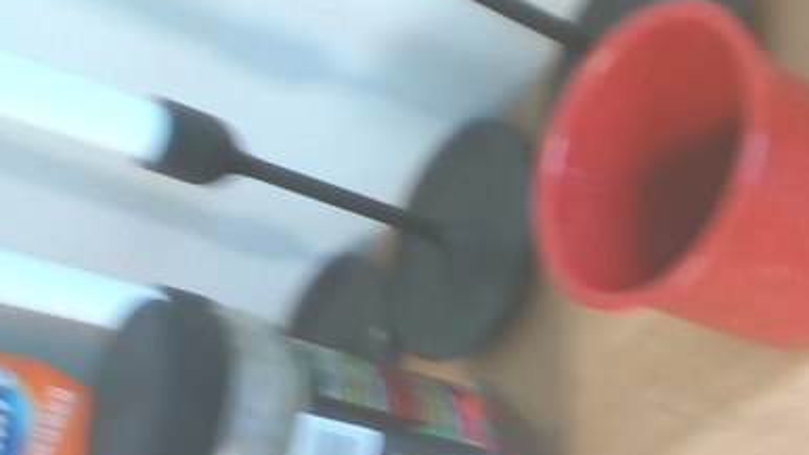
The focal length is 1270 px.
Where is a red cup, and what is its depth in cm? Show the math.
Position in the image: (791, 185)
Opposite edges: (699, 322), (757, 45)
Span in the image = √((757 − 699)² + (322 − 45)²) = 283 px
Actual span ≈ 7.3 cm
Distance = focal length × actual span ÷ span in the image = 1270 × 7.3 ÷ 283 = 32.8 cm
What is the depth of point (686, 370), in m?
0.41
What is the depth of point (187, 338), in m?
0.37
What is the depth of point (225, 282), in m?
0.63
